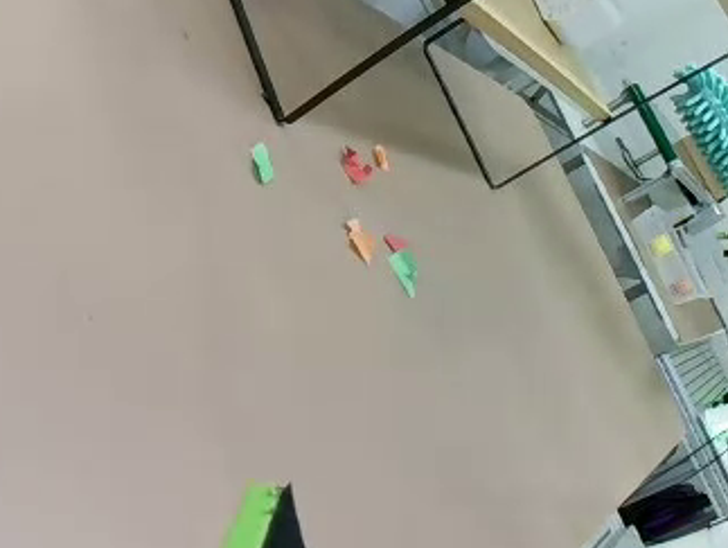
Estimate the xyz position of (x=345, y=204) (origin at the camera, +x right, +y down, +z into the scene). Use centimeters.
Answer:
(-1.4, -5.2, 60.3)

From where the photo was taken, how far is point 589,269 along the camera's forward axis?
112.5cm

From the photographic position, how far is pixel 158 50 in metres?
0.49

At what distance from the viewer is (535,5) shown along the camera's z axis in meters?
0.73

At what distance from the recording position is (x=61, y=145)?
38.2cm

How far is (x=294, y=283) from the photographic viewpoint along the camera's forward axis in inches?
19.60

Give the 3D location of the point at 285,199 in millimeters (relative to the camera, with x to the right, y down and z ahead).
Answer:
(-52, -49, 534)

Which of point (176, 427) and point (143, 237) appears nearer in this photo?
point (176, 427)

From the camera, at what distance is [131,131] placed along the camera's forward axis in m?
0.43

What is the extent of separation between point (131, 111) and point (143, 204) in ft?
0.20

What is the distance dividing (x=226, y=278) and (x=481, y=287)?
35.2 cm

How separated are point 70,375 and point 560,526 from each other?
45.0 centimetres

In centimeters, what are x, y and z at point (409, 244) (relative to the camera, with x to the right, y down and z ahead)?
(3.6, -2.4, 66.3)

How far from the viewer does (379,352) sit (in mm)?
541

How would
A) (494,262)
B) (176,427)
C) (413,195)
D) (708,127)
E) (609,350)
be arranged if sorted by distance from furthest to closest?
(609,350) → (708,127) → (494,262) → (413,195) → (176,427)

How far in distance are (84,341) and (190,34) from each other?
0.27 metres

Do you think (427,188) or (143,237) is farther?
(427,188)

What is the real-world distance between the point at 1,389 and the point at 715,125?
2.746 ft

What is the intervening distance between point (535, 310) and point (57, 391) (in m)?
0.61

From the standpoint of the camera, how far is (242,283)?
454 mm

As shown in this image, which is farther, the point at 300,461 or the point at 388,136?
the point at 388,136

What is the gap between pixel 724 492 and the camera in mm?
1961

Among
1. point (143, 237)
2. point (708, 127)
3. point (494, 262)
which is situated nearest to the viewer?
point (143, 237)
